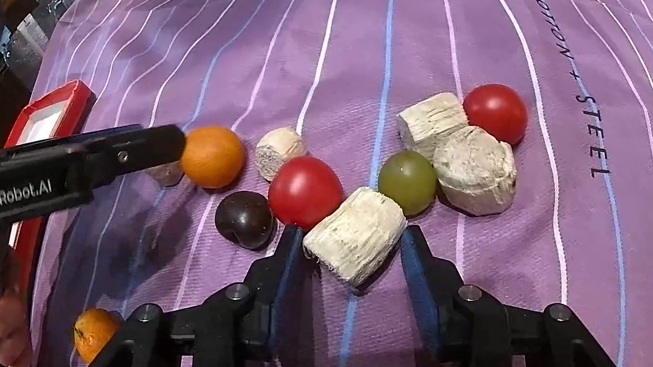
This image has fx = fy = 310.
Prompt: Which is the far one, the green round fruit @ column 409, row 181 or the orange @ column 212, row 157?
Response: the orange

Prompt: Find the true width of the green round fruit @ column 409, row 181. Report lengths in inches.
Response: around 1.0 in

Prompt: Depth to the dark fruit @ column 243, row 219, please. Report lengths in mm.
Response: around 126 mm

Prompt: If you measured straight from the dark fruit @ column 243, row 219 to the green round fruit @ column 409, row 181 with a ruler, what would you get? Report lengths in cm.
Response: around 7.2 cm

